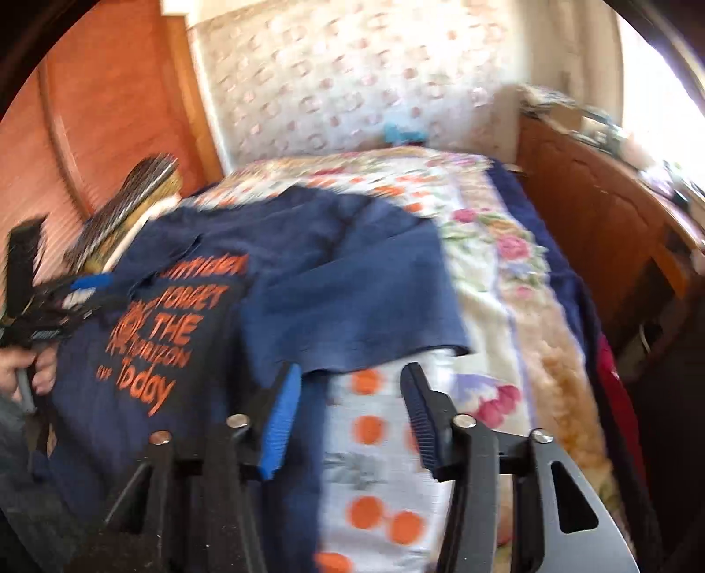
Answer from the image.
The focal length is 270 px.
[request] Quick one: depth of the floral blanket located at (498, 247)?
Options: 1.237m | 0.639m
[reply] 0.639m
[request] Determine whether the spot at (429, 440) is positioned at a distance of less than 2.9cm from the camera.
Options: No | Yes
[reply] No
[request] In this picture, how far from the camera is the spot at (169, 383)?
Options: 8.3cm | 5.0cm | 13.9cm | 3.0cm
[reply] 13.9cm
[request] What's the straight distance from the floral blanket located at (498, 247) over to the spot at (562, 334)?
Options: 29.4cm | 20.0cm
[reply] 29.4cm
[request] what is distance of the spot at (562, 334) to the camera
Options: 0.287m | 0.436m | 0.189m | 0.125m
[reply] 0.436m
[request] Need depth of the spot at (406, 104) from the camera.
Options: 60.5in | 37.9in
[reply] 60.5in
